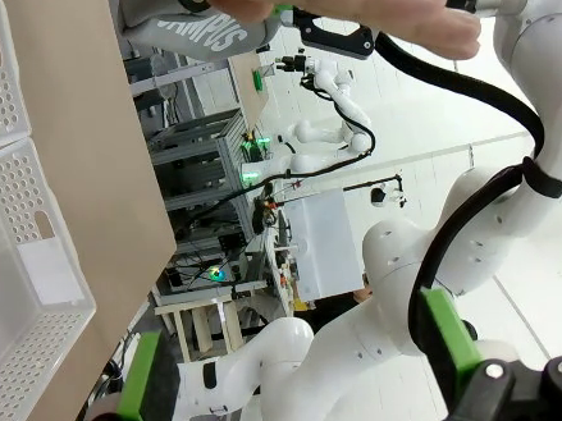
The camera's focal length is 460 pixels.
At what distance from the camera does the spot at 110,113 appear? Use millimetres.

It's about 807 millimetres away.

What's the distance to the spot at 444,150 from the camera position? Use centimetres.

That's 410.7 centimetres.

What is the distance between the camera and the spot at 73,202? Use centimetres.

It's about 64.5 centimetres away.

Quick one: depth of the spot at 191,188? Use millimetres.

That's 2984 millimetres.

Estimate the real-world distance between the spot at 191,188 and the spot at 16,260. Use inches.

~99.8 inches

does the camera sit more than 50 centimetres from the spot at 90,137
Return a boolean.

true

